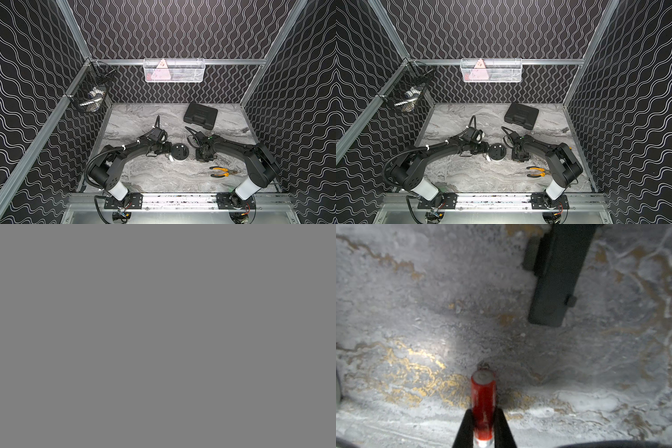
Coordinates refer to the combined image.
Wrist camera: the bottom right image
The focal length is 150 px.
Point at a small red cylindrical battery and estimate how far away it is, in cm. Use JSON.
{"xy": [484, 392], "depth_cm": 8.2}
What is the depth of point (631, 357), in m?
0.085
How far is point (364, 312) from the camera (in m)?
0.076
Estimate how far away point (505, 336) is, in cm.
8.1
